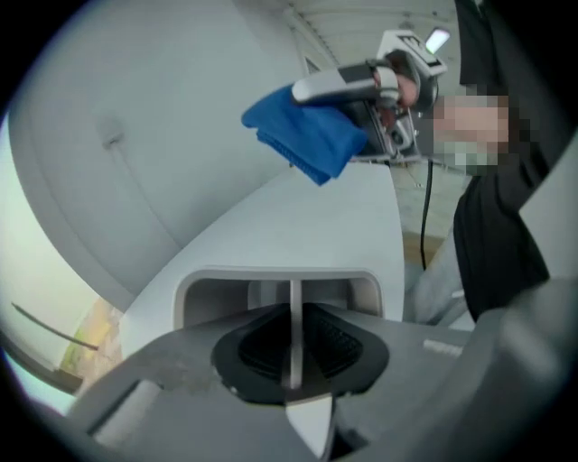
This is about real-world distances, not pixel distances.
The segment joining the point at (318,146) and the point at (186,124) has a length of 65.8 cm.
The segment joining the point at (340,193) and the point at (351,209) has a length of 12.2 cm.
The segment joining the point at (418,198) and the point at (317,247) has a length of 233.6 cm.
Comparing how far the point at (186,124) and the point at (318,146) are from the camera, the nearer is the point at (318,146).
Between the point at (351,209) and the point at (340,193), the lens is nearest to the point at (351,209).
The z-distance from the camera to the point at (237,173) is 70.3 cm.
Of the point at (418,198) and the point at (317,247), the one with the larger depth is the point at (418,198).
